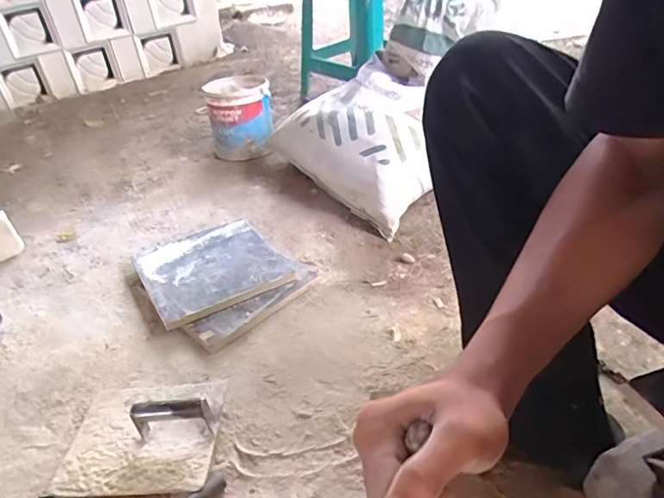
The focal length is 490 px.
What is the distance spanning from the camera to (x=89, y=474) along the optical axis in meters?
0.604

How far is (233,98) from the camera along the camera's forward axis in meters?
1.281

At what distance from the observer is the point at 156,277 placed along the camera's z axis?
89.3 cm

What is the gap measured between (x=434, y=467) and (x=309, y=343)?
21.84 inches

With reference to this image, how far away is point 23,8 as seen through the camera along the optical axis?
64.26 inches

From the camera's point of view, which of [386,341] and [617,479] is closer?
[617,479]

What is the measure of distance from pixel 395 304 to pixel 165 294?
0.401 m

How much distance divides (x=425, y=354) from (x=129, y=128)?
1.304 m

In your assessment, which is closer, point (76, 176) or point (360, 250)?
point (360, 250)

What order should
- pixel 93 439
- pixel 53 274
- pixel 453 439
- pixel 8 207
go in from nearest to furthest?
pixel 453 439 → pixel 93 439 → pixel 53 274 → pixel 8 207

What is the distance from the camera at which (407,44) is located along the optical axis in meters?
1.074

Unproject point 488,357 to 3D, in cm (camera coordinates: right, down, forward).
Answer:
(9.7, 6.8, 31.3)

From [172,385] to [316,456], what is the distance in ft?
0.792

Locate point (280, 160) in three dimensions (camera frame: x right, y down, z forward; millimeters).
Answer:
(-146, -249, 1374)

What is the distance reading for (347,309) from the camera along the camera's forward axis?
85.8 cm

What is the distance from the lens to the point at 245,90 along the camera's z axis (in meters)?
1.317

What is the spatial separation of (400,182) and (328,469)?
1.942 ft

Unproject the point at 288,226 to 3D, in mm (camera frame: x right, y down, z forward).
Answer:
(-96, -50, 1068)

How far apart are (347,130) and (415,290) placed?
384 millimetres

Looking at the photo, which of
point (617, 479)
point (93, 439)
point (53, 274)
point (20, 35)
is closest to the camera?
point (617, 479)

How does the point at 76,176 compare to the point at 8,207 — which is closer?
the point at 8,207

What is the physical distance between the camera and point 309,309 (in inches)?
33.88

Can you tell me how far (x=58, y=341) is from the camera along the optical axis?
78.8 centimetres
